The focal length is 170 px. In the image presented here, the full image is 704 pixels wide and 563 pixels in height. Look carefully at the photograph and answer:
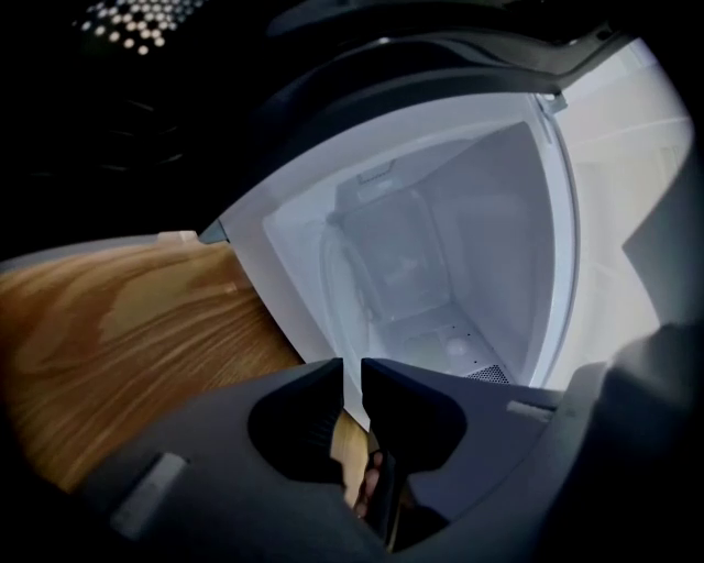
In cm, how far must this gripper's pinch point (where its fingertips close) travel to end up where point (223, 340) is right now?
9.2

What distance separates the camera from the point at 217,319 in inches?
3.33

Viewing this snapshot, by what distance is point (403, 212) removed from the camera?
31.4cm

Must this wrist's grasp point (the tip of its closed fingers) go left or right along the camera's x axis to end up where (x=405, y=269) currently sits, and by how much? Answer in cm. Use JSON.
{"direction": "right", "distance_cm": 10.9}

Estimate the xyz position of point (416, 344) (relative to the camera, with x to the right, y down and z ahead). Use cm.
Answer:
(12.4, 12.3, 29.4)

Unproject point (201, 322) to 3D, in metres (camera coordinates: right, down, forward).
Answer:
(-0.085, 0.024, 0.074)

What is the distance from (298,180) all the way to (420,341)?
1.050 feet

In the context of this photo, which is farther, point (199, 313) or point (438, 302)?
point (438, 302)

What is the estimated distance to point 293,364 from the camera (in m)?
0.14

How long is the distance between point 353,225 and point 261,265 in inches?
10.80

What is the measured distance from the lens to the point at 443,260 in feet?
1.05

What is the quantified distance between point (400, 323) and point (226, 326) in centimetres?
34.4

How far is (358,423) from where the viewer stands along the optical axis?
189 mm

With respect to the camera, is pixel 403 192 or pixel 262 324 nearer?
pixel 262 324

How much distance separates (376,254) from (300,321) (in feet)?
0.90

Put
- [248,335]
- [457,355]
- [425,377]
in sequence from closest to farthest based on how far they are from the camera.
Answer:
[425,377], [248,335], [457,355]

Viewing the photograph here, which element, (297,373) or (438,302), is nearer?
(297,373)

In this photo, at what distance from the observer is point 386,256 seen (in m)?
0.35

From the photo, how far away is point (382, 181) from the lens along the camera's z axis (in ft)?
0.83

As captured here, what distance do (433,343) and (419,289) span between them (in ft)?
0.41

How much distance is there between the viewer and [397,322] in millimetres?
375

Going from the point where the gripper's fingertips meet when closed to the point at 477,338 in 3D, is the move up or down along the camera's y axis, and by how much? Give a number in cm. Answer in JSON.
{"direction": "down", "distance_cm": 4.3}

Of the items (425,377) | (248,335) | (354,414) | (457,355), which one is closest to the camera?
(425,377)

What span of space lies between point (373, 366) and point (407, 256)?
0.962ft

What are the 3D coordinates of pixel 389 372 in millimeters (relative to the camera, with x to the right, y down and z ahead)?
(19, 46, 76)

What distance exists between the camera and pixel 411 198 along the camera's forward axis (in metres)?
0.30

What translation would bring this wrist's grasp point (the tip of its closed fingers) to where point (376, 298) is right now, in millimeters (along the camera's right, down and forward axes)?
(50, -12, 268)
